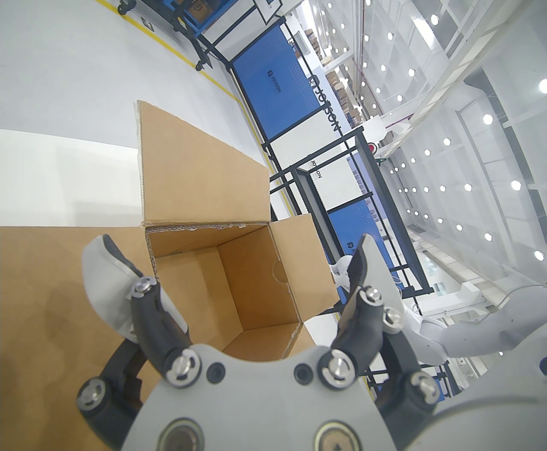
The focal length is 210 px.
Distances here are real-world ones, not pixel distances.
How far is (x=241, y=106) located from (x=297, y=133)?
0.989 metres

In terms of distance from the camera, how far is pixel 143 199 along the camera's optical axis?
0.645 feet

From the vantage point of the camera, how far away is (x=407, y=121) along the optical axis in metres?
4.331

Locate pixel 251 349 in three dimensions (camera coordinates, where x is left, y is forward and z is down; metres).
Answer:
(0.019, 0.377, 0.226)

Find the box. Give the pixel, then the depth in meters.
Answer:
[206, 191], 0.272 meters

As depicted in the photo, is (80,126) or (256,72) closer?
(80,126)

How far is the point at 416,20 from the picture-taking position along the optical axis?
120.25 inches

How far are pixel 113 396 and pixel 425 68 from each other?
5572 millimetres

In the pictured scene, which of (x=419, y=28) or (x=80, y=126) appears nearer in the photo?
(x=80, y=126)

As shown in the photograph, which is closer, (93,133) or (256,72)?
(93,133)

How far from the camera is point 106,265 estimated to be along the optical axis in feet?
0.248

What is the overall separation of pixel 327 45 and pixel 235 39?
105.11 inches

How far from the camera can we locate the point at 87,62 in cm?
108.2

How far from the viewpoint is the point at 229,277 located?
50.8 centimetres

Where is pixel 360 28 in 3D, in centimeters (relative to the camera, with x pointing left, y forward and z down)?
(-197.7, 380.4, -403.4)

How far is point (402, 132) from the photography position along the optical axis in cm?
445.1

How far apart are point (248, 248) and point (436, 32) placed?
16.857 ft

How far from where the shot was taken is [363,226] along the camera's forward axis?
297.2cm
